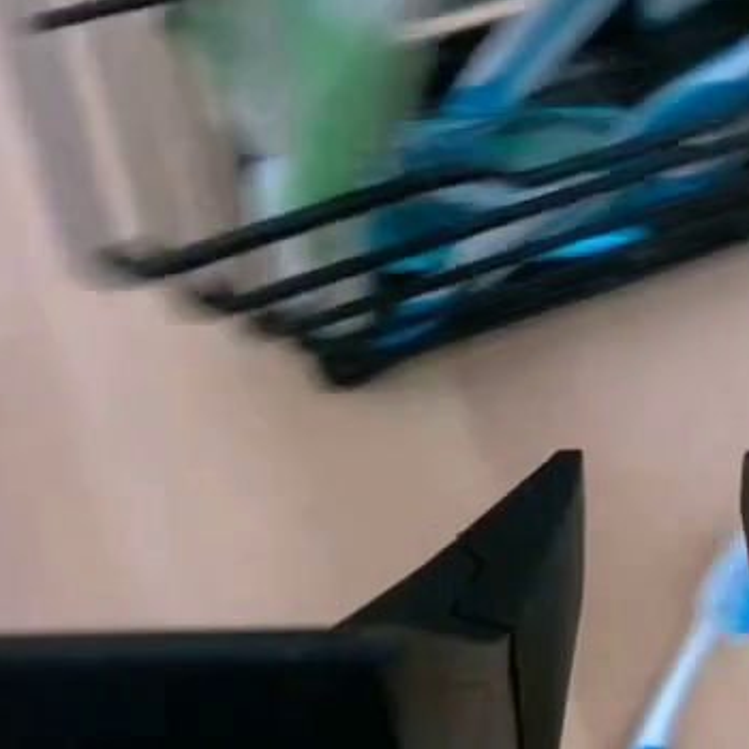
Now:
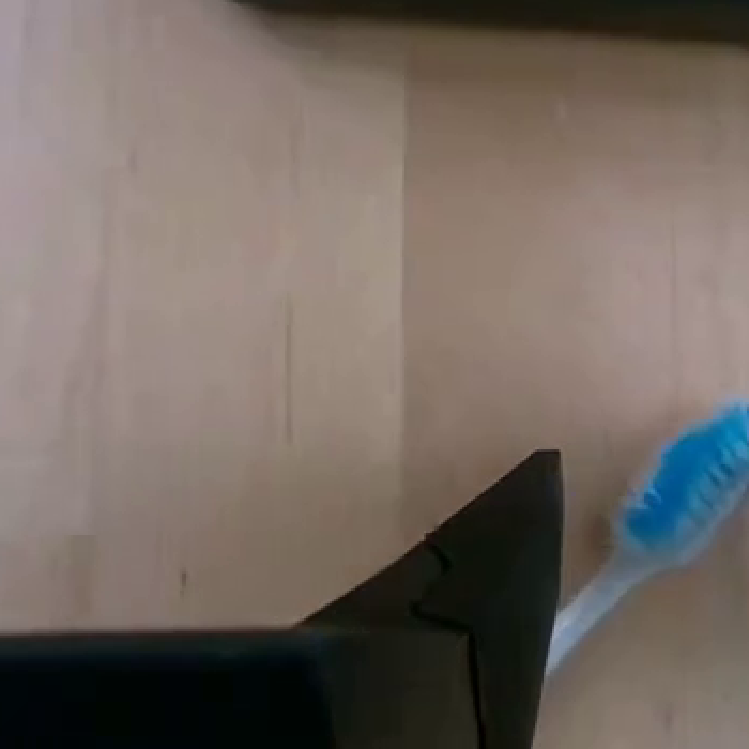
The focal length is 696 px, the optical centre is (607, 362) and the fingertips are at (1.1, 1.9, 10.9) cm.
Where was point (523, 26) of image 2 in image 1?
[520, 321]
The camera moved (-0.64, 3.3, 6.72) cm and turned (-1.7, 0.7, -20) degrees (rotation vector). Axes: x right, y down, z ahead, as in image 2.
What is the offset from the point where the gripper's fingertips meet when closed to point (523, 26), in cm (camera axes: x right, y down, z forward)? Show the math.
In image 1: (520, 321)
Lens distortion: small
Without the rotation = (520, 321) rotated by (1.7, -0.7, 20) degrees = (534, 272)
Disparity in y = 272 - 26 = 246 px
Pixels from centre = 272 - 362 = -90 px
Depth = (focal length * move down - pixels from centre * move ahead) / disparity = (696 * 3.3 - (-90) * 6.72) / 246 = (2296.8 - (-604.8)) / 246 = 2901.6 / 246 = 11.8 cm
Right of the camera = (x - centre x) * depth / focal length = (523 - 607) * 11.8 / 696 = -1.4 cm
Down from the camera = (y - centre y) * depth / focal length = (26 - 362) * 11.8 / 696 = -5.7 cm
Offset = (right, down, depth) - fingertips = (-1.4, -5.7, 11.8) - (1.1, 1.9, 10.9) = (-2.5, -7.6, 0.9) cm
Would the fingertips close on that exact spot? no
